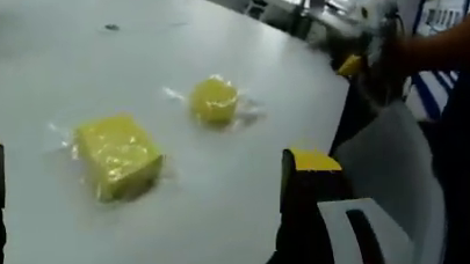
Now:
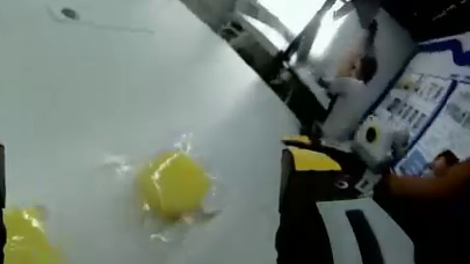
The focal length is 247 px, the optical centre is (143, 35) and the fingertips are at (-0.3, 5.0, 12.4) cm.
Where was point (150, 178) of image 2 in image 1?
[197, 99]
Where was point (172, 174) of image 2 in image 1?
[209, 91]
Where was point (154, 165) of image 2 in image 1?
[198, 87]
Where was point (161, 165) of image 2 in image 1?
[202, 86]
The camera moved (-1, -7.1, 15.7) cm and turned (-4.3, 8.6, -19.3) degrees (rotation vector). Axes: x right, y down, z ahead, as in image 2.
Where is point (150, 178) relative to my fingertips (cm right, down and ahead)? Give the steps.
Same point in image 1: (197, 99)
Lens distortion: too large to triangulate
Estimated depth ~ 22.9 cm
Right of the camera ~ 0.7 cm
Down from the camera ~ 15.2 cm
From the fingertips = (right, down, depth) - fingertips = (0.7, 15.2, 22.9) - (-0.3, 5.0, 12.4) = (1.0, 10.2, 10.5) cm
Would the fingertips close on that exact spot? no
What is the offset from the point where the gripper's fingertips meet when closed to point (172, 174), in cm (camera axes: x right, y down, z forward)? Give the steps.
Same point in image 1: (209, 91)
Lens distortion: too large to triangulate
Estimated depth ~ 23.9 cm
Right of the camera ~ 3.1 cm
Down from the camera ~ 15.3 cm
From the fingertips = (right, down, depth) - fingertips = (3.1, 15.3, 23.9) - (-0.3, 5.0, 12.4) = (3.4, 10.3, 11.5) cm
Would the fingertips close on that exact spot? no
